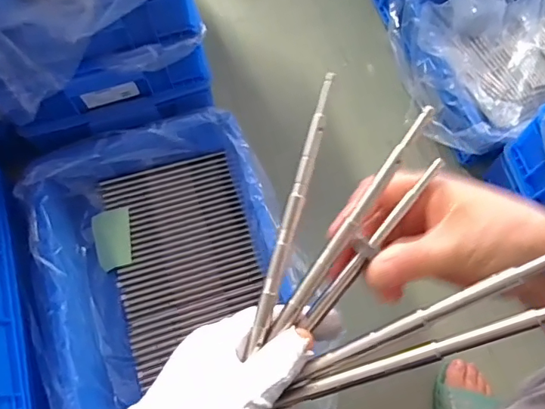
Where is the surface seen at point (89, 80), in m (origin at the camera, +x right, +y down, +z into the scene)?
(-0.246, -0.167, 0.652)

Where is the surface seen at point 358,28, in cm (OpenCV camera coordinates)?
(16.9, -34.4, 92.6)

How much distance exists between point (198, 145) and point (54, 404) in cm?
41.5

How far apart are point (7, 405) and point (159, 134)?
0.40 metres

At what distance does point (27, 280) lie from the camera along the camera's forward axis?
66.1 cm

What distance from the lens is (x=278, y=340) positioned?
25.0cm

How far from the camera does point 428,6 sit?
77.8 centimetres

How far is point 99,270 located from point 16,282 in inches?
5.12

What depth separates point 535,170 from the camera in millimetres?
670

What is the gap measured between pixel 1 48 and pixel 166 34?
19.7 centimetres

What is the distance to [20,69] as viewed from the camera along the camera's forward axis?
557 mm

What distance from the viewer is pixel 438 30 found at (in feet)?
2.55

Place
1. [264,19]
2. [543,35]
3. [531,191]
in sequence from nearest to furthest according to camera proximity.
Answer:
1. [531,191]
2. [543,35]
3. [264,19]

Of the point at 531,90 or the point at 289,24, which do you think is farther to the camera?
the point at 289,24

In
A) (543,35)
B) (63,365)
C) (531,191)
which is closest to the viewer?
(63,365)

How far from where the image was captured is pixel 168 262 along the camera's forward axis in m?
0.74

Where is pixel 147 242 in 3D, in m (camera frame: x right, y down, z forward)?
(-0.192, 0.059, 0.739)

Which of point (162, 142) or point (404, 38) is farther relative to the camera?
point (404, 38)

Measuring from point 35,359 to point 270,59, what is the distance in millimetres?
628

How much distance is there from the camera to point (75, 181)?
0.77 metres

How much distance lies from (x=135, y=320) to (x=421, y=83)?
600mm

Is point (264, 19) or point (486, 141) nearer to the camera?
point (486, 141)

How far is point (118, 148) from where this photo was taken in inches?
27.38
